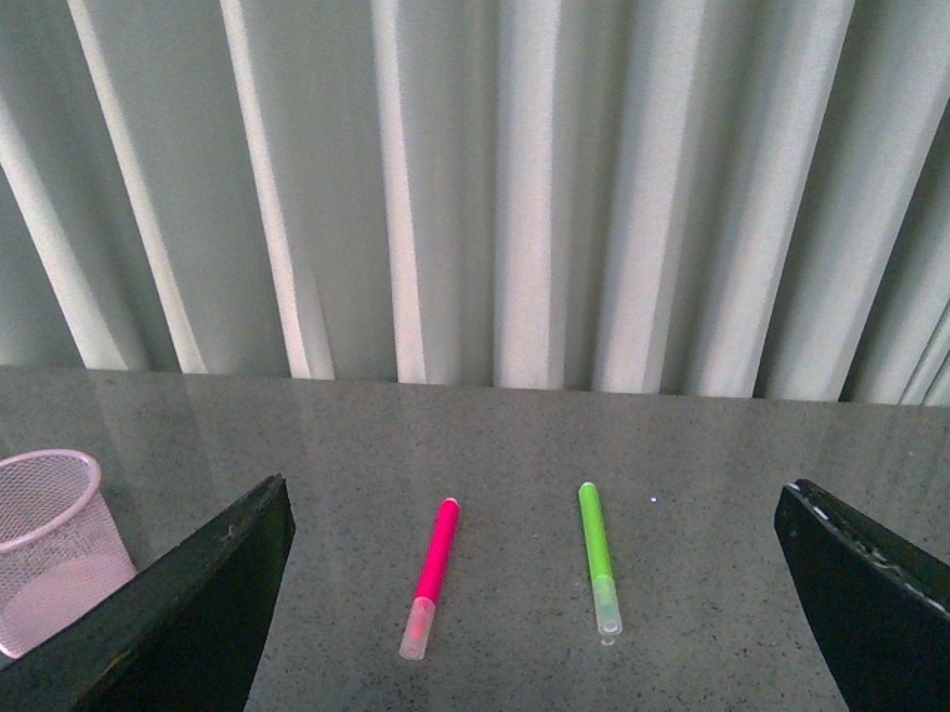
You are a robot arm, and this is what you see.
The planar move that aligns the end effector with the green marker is 3.1 inches right and 10.3 inches down.
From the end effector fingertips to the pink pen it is 13.7 inches.
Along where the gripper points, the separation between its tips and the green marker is 8.7 inches.
